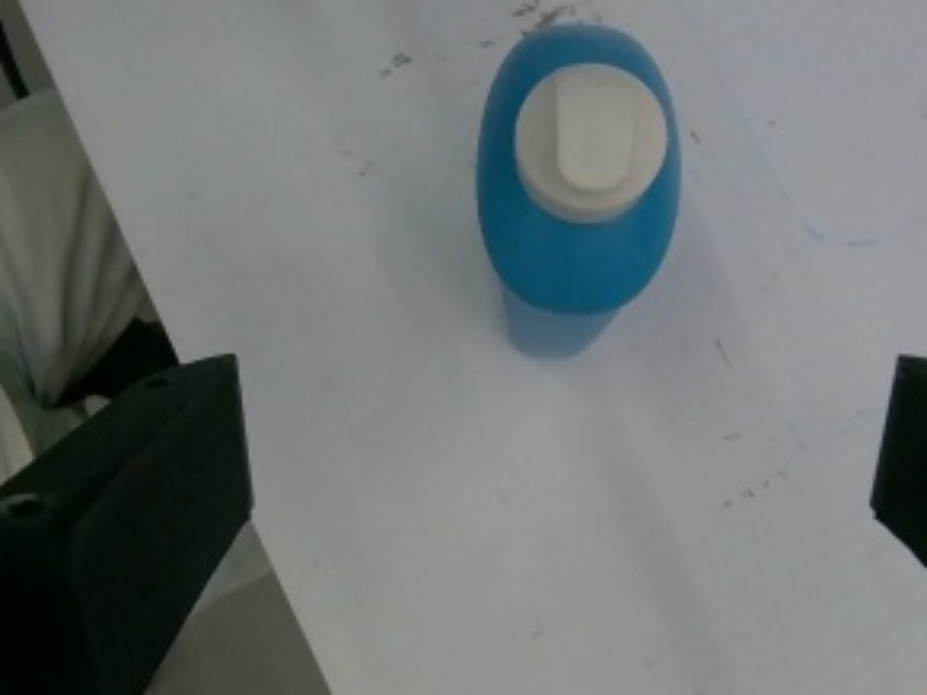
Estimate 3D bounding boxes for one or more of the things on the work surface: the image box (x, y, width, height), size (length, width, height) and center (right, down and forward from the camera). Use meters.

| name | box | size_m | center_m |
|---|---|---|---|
| blue bottle | [478, 26, 204, 331] | [0.075, 0.048, 0.197] | [0.032, -0.038, 0.236] |

